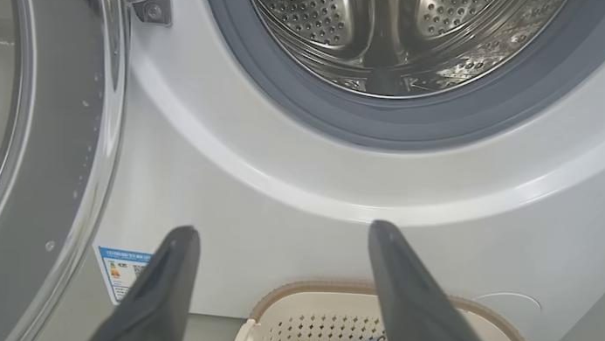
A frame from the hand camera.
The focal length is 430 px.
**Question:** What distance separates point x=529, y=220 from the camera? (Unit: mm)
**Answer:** 414 millimeters

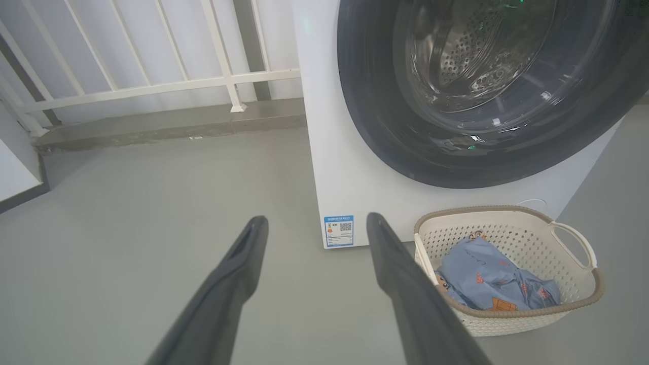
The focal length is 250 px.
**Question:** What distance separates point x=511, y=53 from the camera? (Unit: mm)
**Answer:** 409 millimeters

